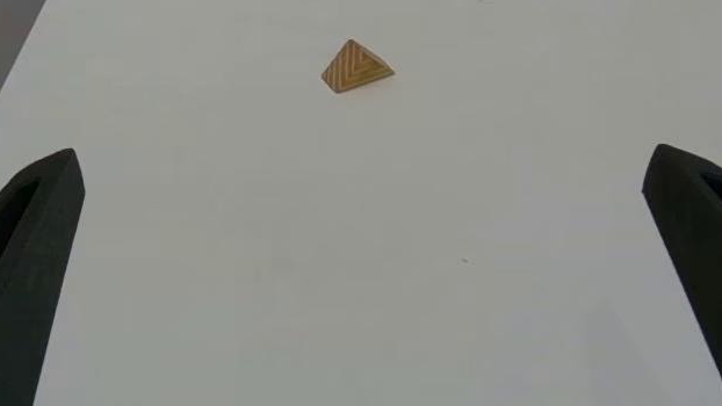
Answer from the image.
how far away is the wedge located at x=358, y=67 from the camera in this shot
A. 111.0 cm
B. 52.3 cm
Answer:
B
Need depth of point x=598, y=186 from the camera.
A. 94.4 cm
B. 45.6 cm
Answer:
B
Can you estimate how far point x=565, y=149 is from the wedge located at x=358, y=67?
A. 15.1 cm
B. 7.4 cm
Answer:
A
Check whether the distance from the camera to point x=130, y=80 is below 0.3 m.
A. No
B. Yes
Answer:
A
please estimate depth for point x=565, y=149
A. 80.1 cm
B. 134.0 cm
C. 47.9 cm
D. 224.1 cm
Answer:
C
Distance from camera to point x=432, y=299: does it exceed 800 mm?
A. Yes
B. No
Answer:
B
